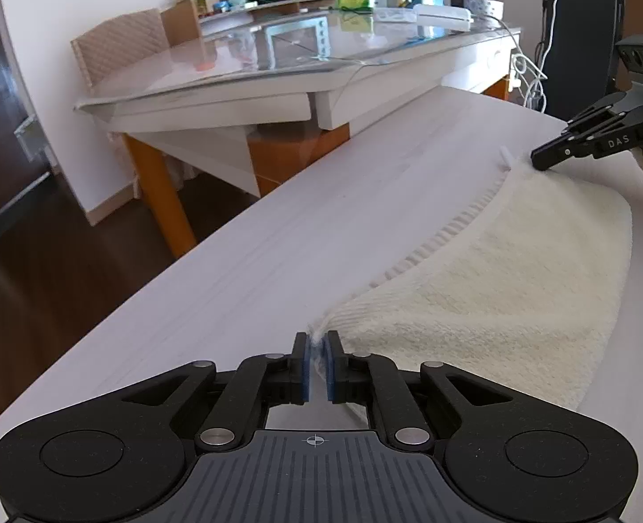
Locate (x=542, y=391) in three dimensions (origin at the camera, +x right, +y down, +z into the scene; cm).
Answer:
(11.3, 6.6, 13.2)

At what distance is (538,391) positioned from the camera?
132 millimetres

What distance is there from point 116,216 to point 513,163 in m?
1.758

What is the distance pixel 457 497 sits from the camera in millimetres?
40

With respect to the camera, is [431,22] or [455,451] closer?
[455,451]

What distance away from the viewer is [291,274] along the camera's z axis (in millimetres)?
215

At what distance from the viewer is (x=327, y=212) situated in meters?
0.256

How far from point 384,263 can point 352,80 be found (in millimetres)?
183

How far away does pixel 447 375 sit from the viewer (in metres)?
0.088

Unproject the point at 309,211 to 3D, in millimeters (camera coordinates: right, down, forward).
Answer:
(-9, -39, 260)

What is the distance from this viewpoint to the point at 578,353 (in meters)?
0.139

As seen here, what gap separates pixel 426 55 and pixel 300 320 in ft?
1.217

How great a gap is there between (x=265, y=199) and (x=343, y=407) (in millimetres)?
189

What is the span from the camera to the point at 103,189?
142.4 centimetres

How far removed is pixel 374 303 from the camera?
18.5 centimetres

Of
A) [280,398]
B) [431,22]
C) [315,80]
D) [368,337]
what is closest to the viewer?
[280,398]

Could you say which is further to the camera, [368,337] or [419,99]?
[419,99]

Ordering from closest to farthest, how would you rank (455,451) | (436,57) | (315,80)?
(455,451) → (315,80) → (436,57)

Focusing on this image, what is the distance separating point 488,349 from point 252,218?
19.7cm

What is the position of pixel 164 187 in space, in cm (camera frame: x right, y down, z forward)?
(-44.4, -20.9, 84.8)

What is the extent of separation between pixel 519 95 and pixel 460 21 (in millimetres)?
466

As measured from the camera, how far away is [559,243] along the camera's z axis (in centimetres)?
20.2

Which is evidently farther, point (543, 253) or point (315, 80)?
point (315, 80)
